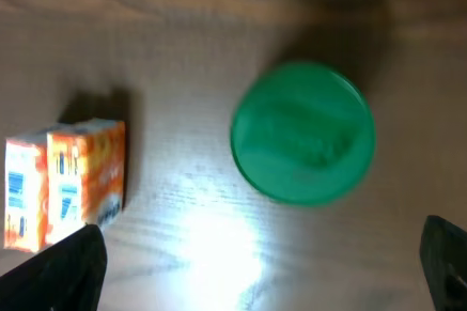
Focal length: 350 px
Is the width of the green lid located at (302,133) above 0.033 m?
Yes
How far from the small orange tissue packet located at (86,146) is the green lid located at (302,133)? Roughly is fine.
0.13 m
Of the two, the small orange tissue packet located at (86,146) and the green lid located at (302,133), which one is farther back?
The small orange tissue packet
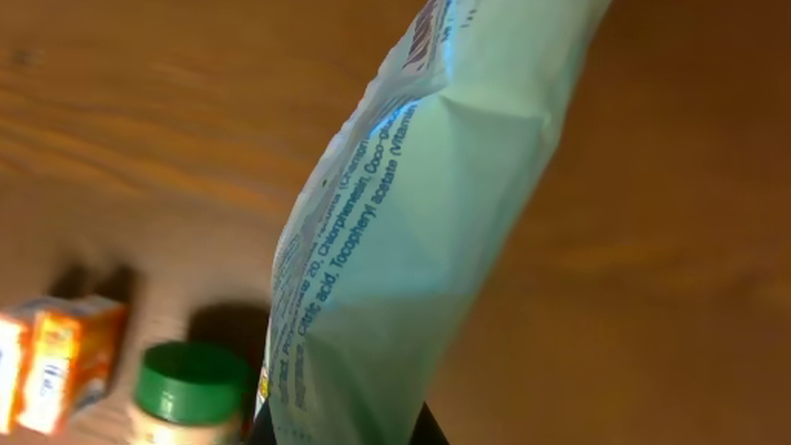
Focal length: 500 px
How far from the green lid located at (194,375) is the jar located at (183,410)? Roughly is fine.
0.02 m
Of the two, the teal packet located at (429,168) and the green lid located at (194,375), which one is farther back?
The green lid
